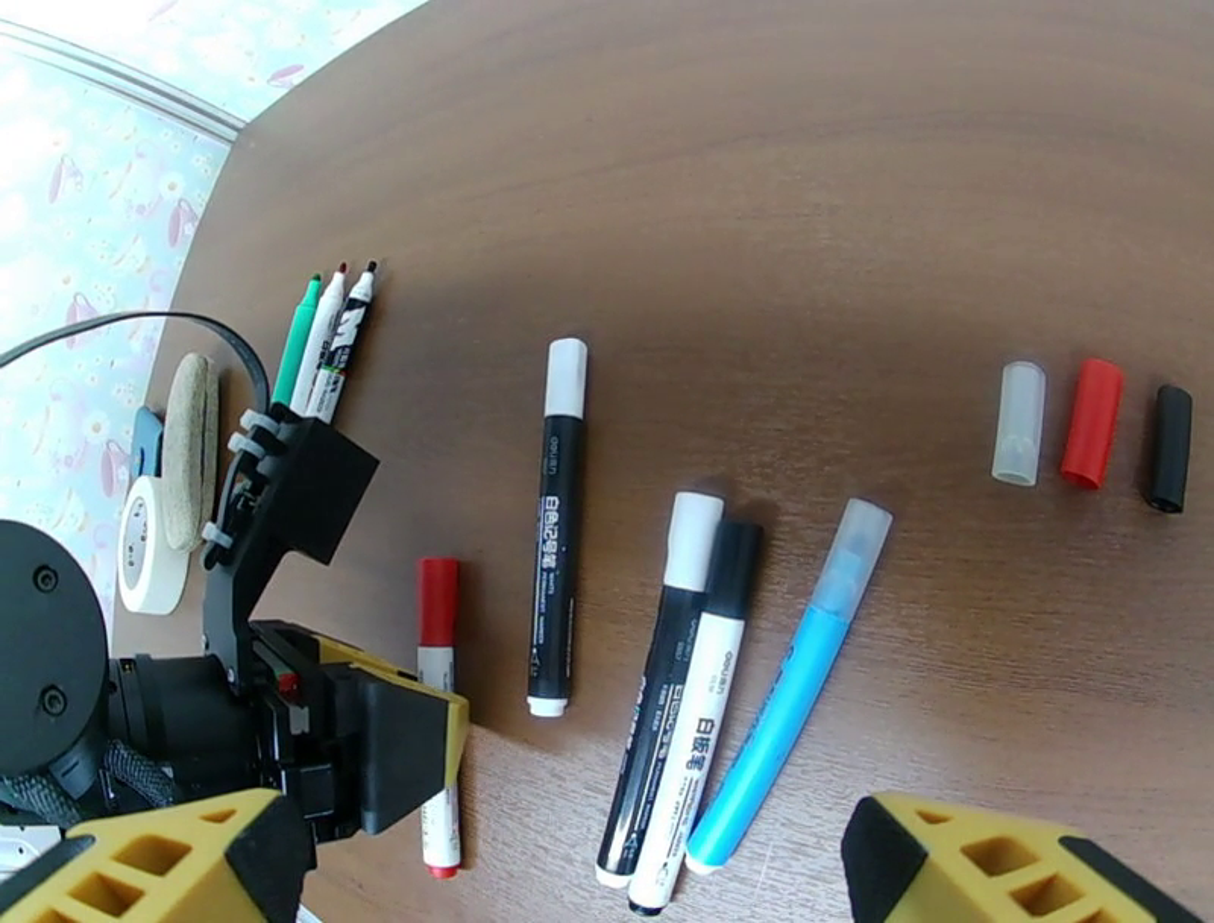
Suppose scene points in front of the lens get negative z values. Which object's z is the minimum of the two, the red cap at x=1097, y=395 or the tape roll at x=154, y=568?
the tape roll
In a frame centered on the red cap at x=1097, y=395 with image x pointing right, is the x coordinate of the tape roll at x=154, y=568 positive or negative?
negative
If x-coordinates increased from the right edge toward the left edge, would the white cap at x=1022, y=406 have a lower x-coordinate than the tape roll at x=154, y=568?
yes
Would pushing the black cap at x=739, y=539 to the left, as seen from the camera, move it toward the red cap at x=1097, y=395?
no
From the viewpoint of someone standing in front of the camera but facing away from the lens, on which side, right or left, does the white cap at x=1022, y=406 sit relative to the black cap at x=739, y=539?
right
